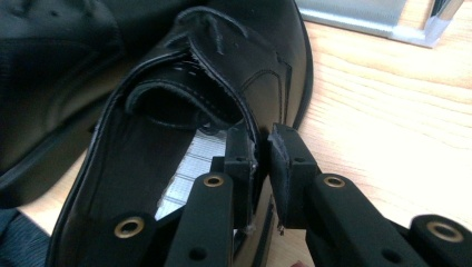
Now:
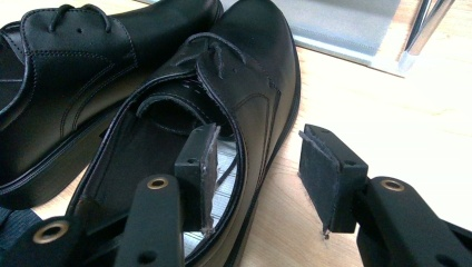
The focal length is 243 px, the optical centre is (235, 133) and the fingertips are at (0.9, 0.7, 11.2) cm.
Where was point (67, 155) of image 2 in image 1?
[53, 152]
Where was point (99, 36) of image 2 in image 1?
[78, 19]
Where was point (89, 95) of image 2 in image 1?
[71, 88]
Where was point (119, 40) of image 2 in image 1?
[102, 24]
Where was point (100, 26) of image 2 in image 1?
[79, 7]
